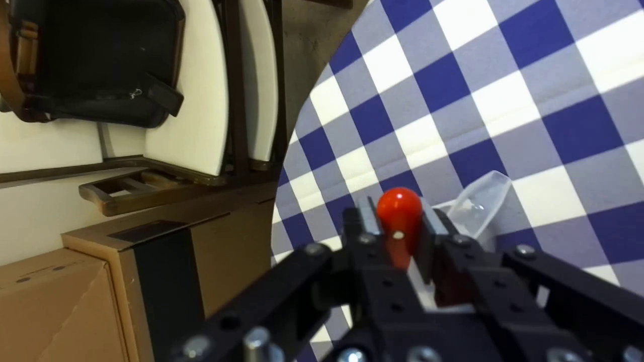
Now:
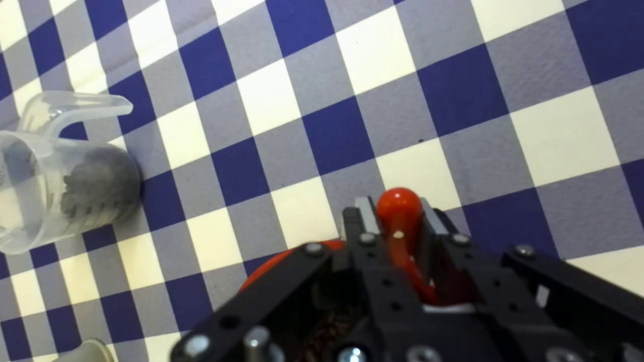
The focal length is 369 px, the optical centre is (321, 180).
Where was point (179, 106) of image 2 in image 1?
[540, 171]
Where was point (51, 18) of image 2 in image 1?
[376, 95]
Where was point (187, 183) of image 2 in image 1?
[552, 241]
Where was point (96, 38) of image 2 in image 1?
[431, 111]
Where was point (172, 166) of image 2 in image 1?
[531, 225]
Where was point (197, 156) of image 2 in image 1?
[565, 217]
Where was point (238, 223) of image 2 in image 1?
[625, 281]
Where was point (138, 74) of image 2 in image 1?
[484, 142]
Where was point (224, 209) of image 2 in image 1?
[604, 267]
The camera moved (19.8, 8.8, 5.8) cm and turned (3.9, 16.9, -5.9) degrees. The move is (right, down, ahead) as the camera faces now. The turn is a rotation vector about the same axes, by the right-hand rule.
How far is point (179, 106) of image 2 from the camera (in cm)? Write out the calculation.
Match in image 1: (540, 171)
Lens distortion: small
With the camera's turn undone = (540, 171) rotated by (-3.9, -16.9, 5.9) degrees = (411, 211)
Shift in x = 411 - 179 = 232 px
Pixels from centre = 411 - 321 = 90 px
Depth = (focal length * move right - pixels from centre * move ahead) / shift = (369 * 19.8 - 90 * 5.8) / 232 = (7306.2 - 522) / 232 = 6784.2 / 232 = 29.2 cm
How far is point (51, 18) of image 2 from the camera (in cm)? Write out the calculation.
Match in image 1: (376, 95)
Lens distortion: small
With the camera's turn undone = (376, 95) rotated by (-3.9, -16.9, 5.9) degrees = (274, 122)
Shift in x = 274 - 51 = 223 px
Pixels from centre = 274 - 321 = -47 px
Depth = (focal length * move right - pixels from centre * move ahead) / shift = (369 * 19.8 - (-47) * 5.8) / 223 = (7306.2 - (-272.6)) / 223 = 7578.8 / 223 = 34.0 cm
